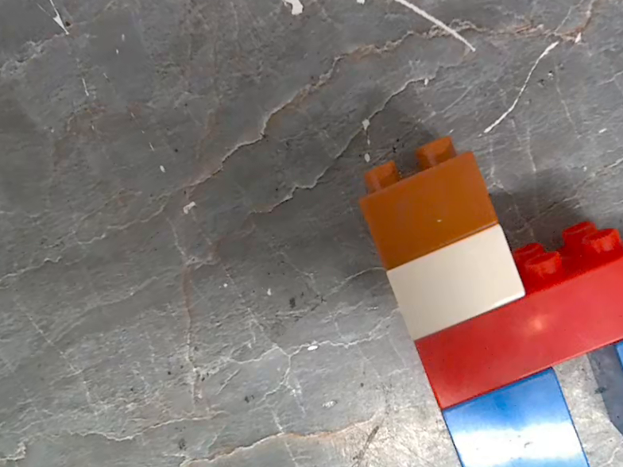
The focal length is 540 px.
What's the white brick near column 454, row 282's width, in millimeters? Probably around 19 mm.
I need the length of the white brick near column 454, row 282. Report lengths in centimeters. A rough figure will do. My estimate is 3 cm.
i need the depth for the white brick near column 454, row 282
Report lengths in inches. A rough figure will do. Looks like 5 in.
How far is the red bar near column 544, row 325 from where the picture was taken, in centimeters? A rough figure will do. Depth: 14 cm.
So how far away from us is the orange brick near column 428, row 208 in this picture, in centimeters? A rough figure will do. Somewhere near 14 cm.
